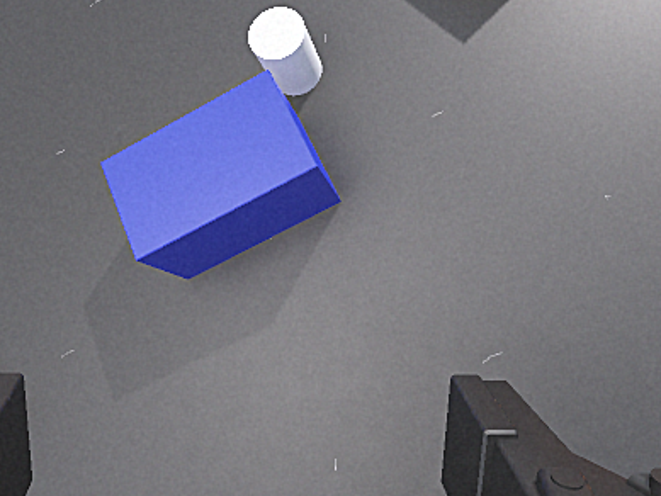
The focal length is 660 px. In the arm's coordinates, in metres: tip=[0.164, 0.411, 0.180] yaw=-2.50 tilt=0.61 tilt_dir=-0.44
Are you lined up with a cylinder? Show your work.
Cylinder: pixel (286, 50)
Spot straight below the gripper: (337, 405)
Offset right in the picture ≈ -0.009 m
Offset up in the picture ≈ 0.130 m
Picture right, in the arm's axes = (cos(yaw), sin(yaw)) = (cos(-2.50), sin(-2.50)) = (-0.801, -0.598)
Picture up, in the arm's axes = (-sin(yaw), cos(yaw)) = (0.598, -0.801)
Move = offset right * picture right + offset up * picture up = -0.009 * (-0.801, -0.598) + 0.130 * (0.598, -0.801) = (0.085, -0.099) m
New position = tip + move = (0.164, 0.411) + (0.085, -0.099) = (0.249, 0.312) m
Length of the move = sqrt(0.085^2 + (-0.099)^2) = 0.130 m
Lined up (within 0.02 m)? 0.130 >= 0.02, so no
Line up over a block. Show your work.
Block: pixel (218, 180)
Spot straight below the gripper: (337, 405)
Offset right in the picture ≈ -0.030 m
Offset up in the picture ≈ 0.075 m
Picture right, in the arm's axes = (cos(yaw), sin(yaw)) = (cos(-2.50), sin(-2.50)) = (-0.801, -0.598)
Picture up, in the arm's axes = (-sin(yaw), cos(yaw)) = (0.598, -0.801)
Move = offset right * picture right + offset up * picture up = -0.030 * (-0.801, -0.598) + 0.075 * (0.598, -0.801) = (0.069, -0.042) m
New position = tip + move = (0.164, 0.411) + (0.069, -0.042) = (0.233, 0.369) m
Length of the move = sqrt(0.069^2 + (-0.042)^2) = 0.081 m
Lined up before moving (within 0.02 m)? 0.081 >= 0.02, so no
